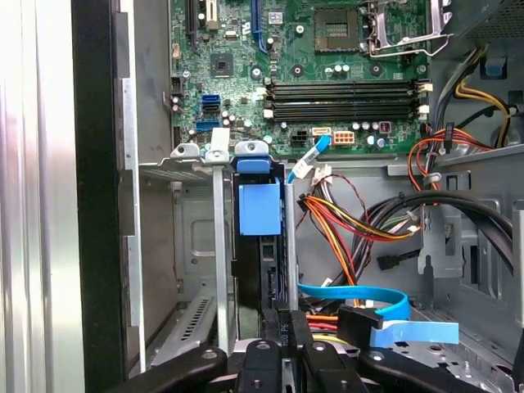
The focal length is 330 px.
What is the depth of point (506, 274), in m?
0.22
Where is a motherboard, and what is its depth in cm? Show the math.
Position in the image: (281, 73)
Edge pixels: (171, 78), (425, 78)
Apparent span = 425 − 171 = 254 px
True span ≈ 23.8 cm
Distance from the camera = focal length × true span ÷ apparent span = 330 × 23.8 ÷ 254 = 30.9 cm
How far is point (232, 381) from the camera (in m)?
0.10
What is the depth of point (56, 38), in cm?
32.0
